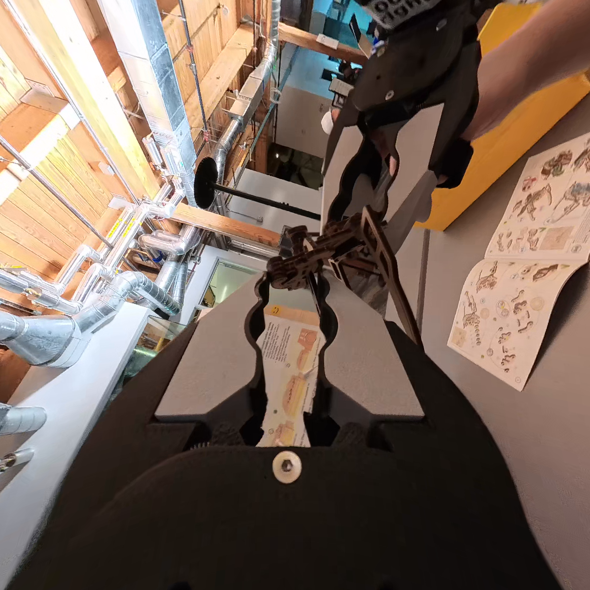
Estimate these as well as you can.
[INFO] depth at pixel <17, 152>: 1.641 m.
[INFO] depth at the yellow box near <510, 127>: 0.344 m.
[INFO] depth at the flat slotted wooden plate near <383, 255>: 0.115 m.
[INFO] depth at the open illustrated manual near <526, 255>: 0.313 m.
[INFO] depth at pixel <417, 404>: 0.066 m.
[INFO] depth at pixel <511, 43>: 0.178 m.
